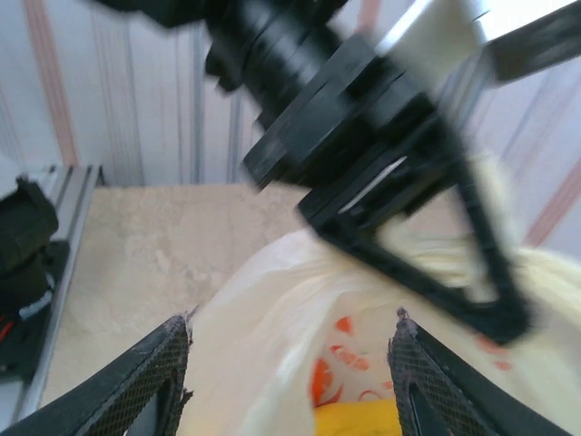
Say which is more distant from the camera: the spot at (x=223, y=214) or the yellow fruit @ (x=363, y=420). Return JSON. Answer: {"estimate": "spot at (x=223, y=214)"}
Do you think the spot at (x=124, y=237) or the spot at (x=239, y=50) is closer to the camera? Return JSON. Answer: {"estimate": "spot at (x=239, y=50)"}
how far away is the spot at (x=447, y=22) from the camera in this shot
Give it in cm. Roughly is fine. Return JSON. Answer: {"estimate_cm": 12}
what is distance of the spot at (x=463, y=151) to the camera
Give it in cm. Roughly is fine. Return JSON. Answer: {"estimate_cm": 12}
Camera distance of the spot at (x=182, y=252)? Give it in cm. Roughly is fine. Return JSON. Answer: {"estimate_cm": 51}
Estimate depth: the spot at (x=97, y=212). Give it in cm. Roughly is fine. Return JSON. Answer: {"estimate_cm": 55}
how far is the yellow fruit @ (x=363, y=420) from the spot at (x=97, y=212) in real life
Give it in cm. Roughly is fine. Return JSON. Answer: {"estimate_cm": 47}
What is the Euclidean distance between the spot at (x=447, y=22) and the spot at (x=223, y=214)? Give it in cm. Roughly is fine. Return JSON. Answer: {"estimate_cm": 50}
